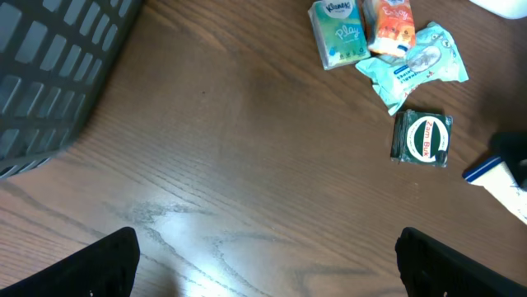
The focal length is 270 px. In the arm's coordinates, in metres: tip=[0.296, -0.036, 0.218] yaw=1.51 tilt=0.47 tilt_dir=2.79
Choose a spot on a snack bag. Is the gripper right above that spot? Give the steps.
Snack bag: pixel (389, 16)
Going straight down, the gripper lands at: (236, 175)
Offset right in the picture ≈ 0.160 m
Offset up in the picture ≈ 0.176 m
Picture right, in the arm's axes = (cos(yaw), sin(yaw)) = (cos(1.51), sin(1.51)) = (0.061, 0.998)
Picture up, in the arm's axes = (-sin(yaw), cos(yaw)) = (-0.998, 0.061)
Move = offset right × picture right + offset up × picture up = 0.160 × (0.061, 0.998) + 0.176 × (-0.998, 0.061) = (-0.166, 0.170) m
New position = tip + move = (0.296, -0.036) + (-0.166, 0.170) = (0.130, 0.134) m
Length of the move = √((-0.166)² + 0.170²) = 0.238 m
Lined up (within 0.02 m)? 0.238 ≥ 0.02, so no
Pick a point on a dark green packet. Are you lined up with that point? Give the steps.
Dark green packet: pixel (422, 130)
Going straight down, the gripper lands at: (236, 175)
Offset right in the picture ≈ 0.221 m
Offset up in the picture ≈ 0.056 m
Picture right, in the arm's axes = (cos(yaw), sin(yaw)) = (cos(1.51), sin(1.51)) = (0.061, 0.998)
Picture up, in the arm's axes = (-sin(yaw), cos(yaw)) = (-0.998, 0.061)
Move = offset right × picture right + offset up × picture up = 0.221 × (0.061, 0.998) + 0.056 × (-0.998, 0.061) = (-0.042, 0.224) m
New position = tip + move = (0.296, -0.036) + (-0.042, 0.224) = (0.254, 0.188) m
Length of the move = √((-0.042)² + 0.224²) = 0.228 m
Lined up (within 0.02 m)? 0.228 ≥ 0.02, so no
